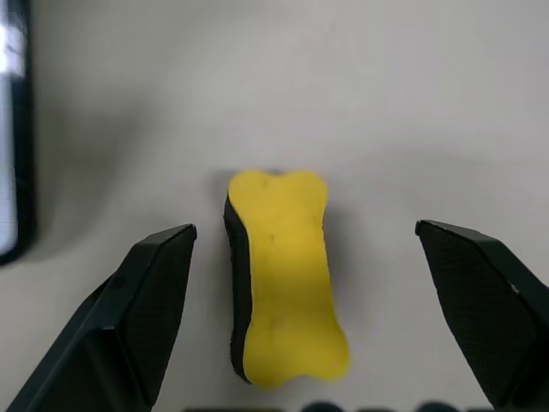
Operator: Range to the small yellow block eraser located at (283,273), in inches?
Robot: Approx. 4.2 inches
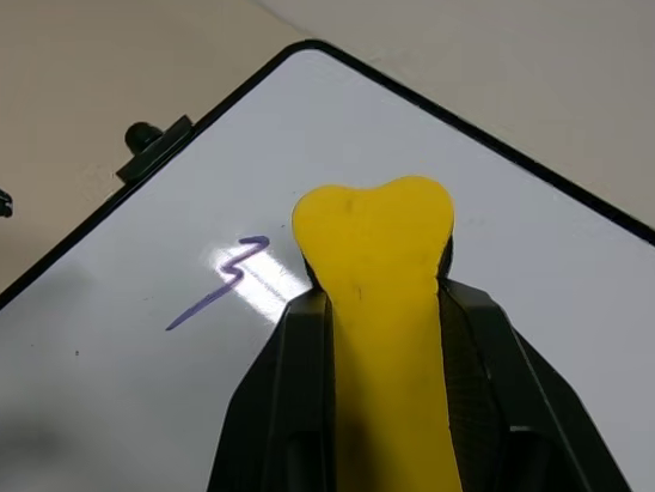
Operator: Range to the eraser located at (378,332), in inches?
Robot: Approx. 3.7 inches
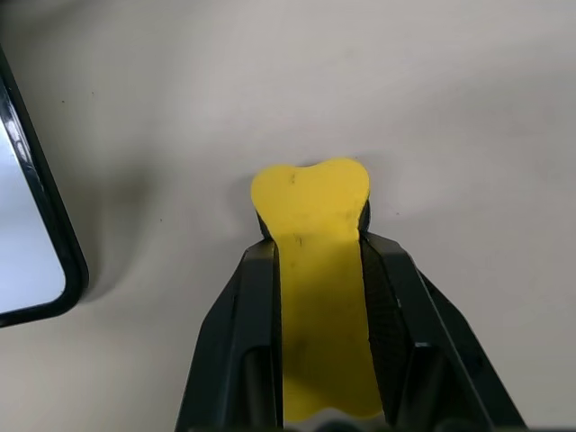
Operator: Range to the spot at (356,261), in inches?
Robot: Approx. 3.5 inches
